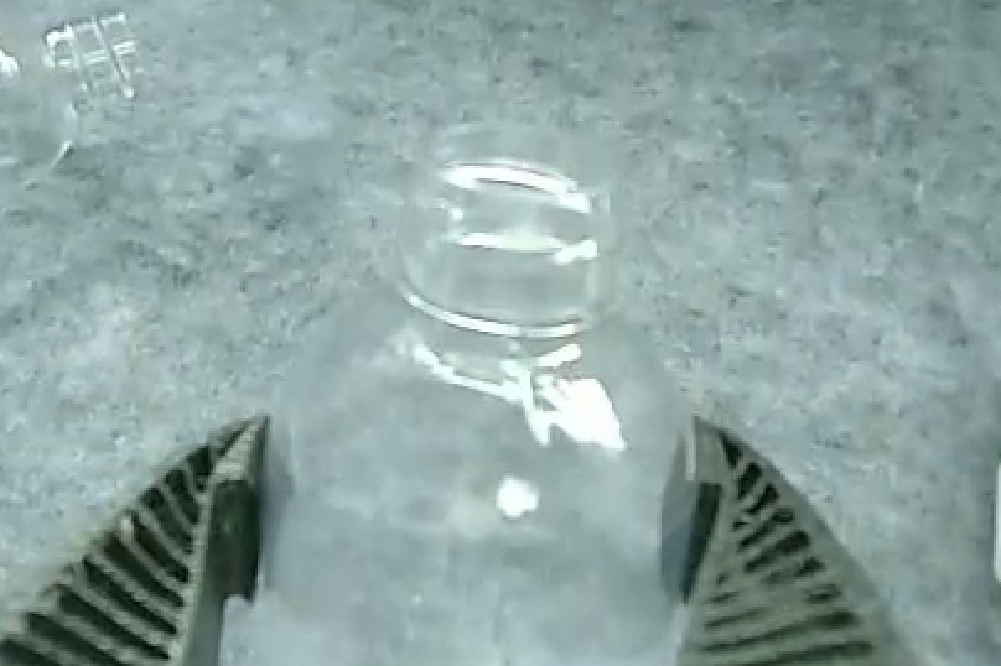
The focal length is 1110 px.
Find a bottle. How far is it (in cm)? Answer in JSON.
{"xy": [464, 654], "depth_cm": 10.1}
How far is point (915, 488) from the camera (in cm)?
18.2
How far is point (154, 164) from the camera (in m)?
0.234
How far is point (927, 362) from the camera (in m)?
0.195
